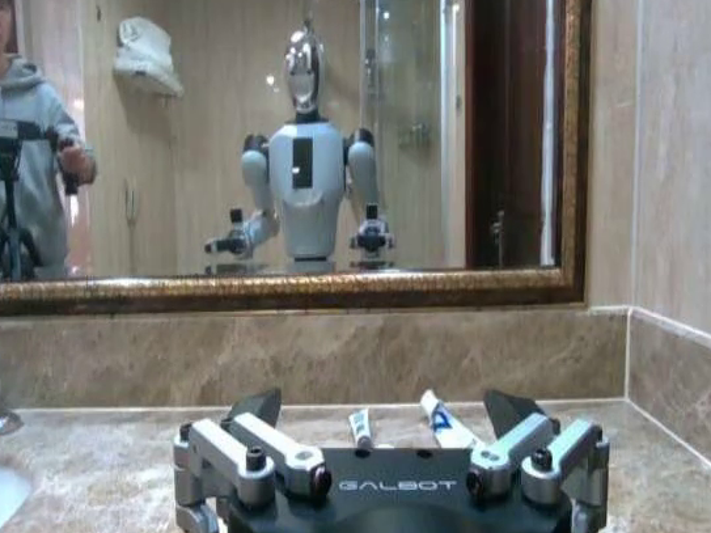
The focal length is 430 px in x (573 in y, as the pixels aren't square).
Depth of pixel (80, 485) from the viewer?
Approximately 0.567 meters.

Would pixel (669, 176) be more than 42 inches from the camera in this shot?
No.

